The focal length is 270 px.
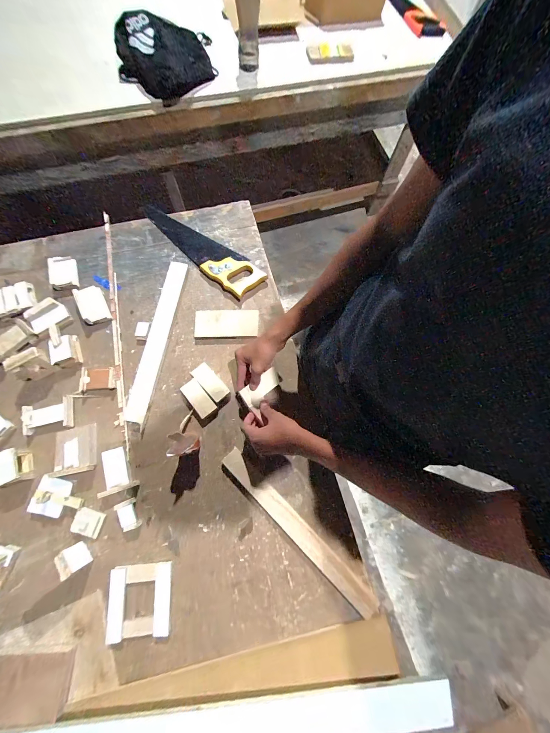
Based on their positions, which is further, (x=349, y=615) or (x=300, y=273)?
(x=300, y=273)

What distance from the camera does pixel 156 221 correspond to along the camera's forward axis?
2.418 ft

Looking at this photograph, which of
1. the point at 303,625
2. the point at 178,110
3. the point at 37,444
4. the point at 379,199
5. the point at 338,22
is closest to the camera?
the point at 303,625

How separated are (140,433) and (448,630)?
4.659 ft

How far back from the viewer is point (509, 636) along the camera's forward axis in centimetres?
110.2

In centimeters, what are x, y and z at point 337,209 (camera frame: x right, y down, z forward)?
(40.9, -102.4, 178.9)

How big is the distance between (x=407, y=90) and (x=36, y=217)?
165.5cm

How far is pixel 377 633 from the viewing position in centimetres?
51.5

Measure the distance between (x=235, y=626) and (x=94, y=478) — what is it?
1.316 ft

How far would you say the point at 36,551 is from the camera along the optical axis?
53.6cm

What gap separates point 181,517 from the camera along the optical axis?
0.57 meters

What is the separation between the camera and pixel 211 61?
113.9 centimetres

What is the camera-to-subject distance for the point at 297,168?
1.31 m

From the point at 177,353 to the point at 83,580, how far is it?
477mm

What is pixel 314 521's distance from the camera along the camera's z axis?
1.887 feet

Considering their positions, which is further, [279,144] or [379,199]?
[379,199]

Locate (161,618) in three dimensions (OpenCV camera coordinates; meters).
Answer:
(-0.211, 0.467, 0.508)

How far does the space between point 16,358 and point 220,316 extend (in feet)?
1.38

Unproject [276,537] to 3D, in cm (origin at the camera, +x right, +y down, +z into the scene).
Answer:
(0.4, 35.1, 56.2)

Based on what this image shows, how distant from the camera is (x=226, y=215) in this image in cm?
76.0

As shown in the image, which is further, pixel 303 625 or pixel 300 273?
pixel 300 273

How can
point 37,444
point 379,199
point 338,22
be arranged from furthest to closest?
point 379,199 → point 338,22 → point 37,444

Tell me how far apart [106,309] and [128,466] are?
0.37 metres
